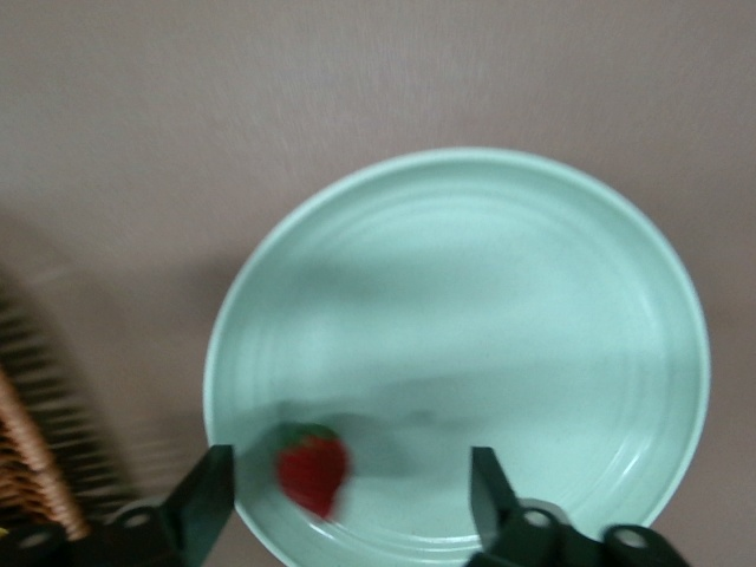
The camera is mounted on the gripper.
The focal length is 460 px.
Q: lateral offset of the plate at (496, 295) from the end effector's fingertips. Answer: right 5.8 cm
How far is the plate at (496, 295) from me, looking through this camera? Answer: roughly 19.0 cm
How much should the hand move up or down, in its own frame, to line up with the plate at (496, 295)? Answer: up 5.7 cm
